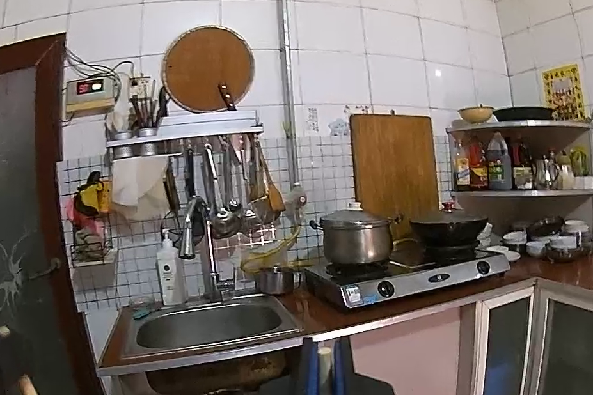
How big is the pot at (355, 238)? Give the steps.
Real size ≈ 24.9 cm
Edge pixels: (323, 251), (391, 222)
Size in pixels = √((391 − 323)² + (251 − 222)²) = 74 px
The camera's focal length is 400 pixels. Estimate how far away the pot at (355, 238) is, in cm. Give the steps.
Depth = focal length × real size ÷ size in pixels = 400 × 24.9 ÷ 74 = 134.6 cm
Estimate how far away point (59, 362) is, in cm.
131.5
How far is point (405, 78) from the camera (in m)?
1.712
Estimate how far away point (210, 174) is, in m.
1.366
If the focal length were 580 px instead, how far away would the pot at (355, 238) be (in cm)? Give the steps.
Depth = focal length × real size ÷ size in pixels = 580 × 24.9 ÷ 74 = 195.2 cm
